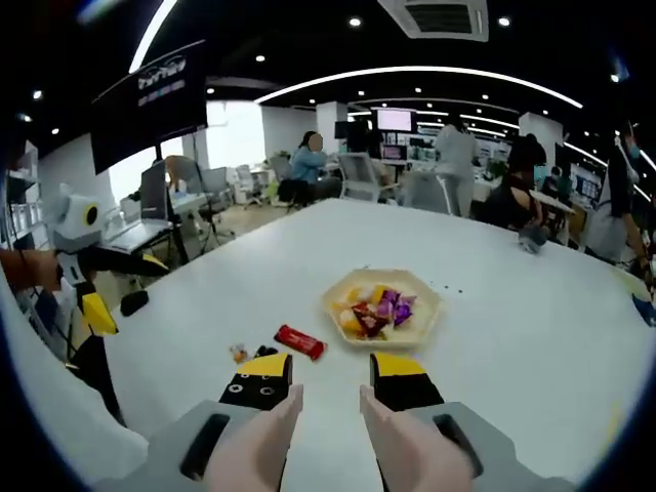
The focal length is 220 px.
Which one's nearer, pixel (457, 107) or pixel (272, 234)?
pixel (272, 234)
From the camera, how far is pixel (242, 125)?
442.2 cm
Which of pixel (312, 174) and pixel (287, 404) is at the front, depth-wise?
pixel (287, 404)
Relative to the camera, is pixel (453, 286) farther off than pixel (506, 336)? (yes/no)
yes
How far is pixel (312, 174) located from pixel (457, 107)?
532.9 cm
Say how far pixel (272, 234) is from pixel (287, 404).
73.1 cm
